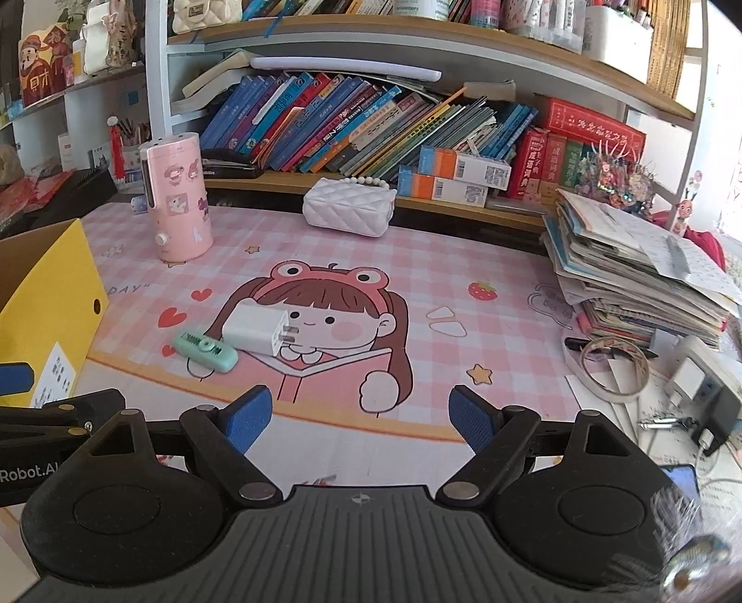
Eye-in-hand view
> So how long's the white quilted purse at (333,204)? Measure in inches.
4.9
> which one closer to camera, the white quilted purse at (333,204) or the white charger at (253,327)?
white charger
